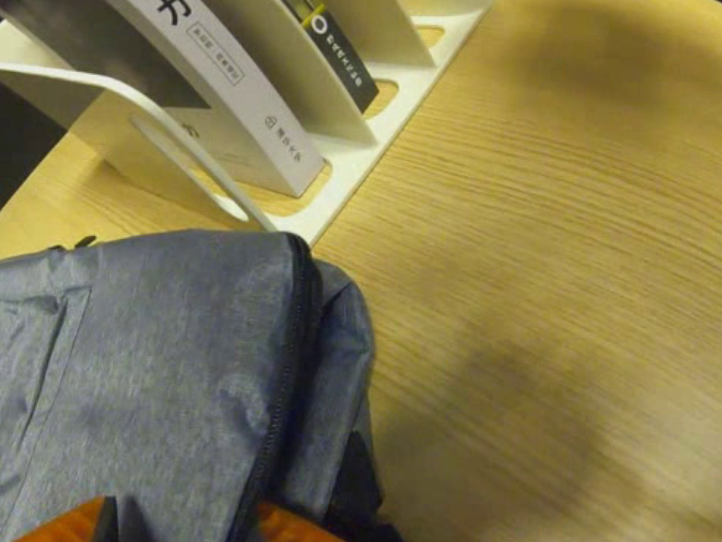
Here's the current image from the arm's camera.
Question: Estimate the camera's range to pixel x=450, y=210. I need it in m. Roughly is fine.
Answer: 0.24

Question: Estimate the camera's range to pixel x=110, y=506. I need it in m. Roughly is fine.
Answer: 0.11

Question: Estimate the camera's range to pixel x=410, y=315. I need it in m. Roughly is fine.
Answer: 0.21

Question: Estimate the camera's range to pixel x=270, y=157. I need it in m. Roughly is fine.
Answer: 0.24

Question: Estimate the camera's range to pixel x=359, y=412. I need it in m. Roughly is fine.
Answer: 0.17

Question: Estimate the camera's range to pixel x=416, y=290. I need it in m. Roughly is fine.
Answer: 0.22

